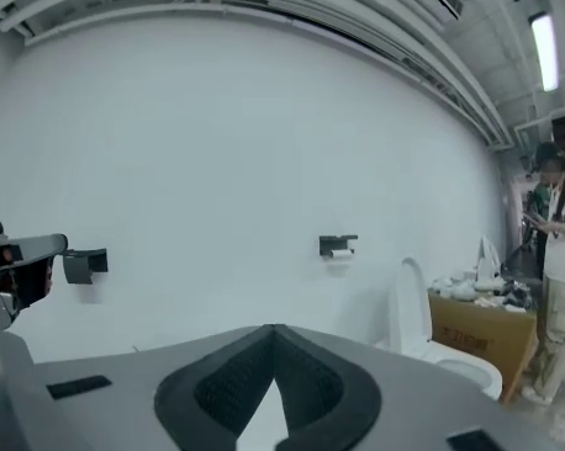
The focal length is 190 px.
Give me the depth of the spot at (422, 170). -> 128.8 centimetres
Please report the distance between the lens and the spot at (263, 268). -> 81.4 centimetres
What is the distance between the camera and the spot at (349, 99)? -> 107.3 centimetres
Find the depth of the spot at (387, 333). -> 106.5 centimetres
Checking: how far is the spot at (433, 265) from my camera right now? -> 127.8 centimetres
how far is the spot at (158, 99) from the spot at (422, 170) in real life -> 182.5 centimetres
